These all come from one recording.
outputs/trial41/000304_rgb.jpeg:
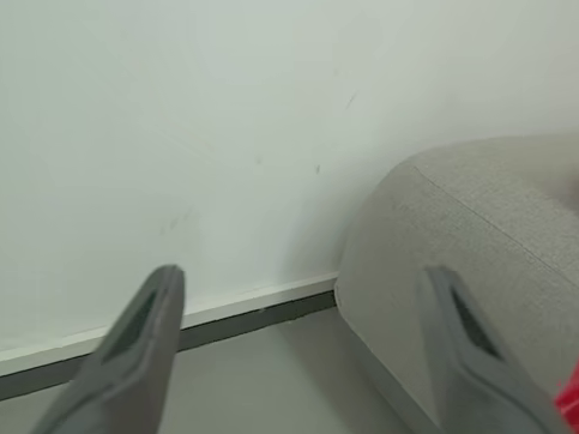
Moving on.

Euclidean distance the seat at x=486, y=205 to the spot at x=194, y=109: 33.9 cm
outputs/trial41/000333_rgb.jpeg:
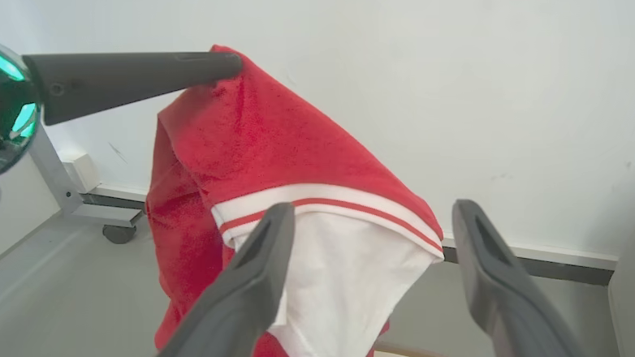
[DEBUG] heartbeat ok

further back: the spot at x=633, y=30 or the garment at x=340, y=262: the spot at x=633, y=30
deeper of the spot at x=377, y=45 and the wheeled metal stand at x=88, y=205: the wheeled metal stand at x=88, y=205
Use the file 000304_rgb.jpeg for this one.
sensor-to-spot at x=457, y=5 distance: 81.2 cm
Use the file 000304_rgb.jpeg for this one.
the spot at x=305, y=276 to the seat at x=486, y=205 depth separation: 28.0 cm
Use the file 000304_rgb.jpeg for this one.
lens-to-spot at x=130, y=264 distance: 71.4 cm
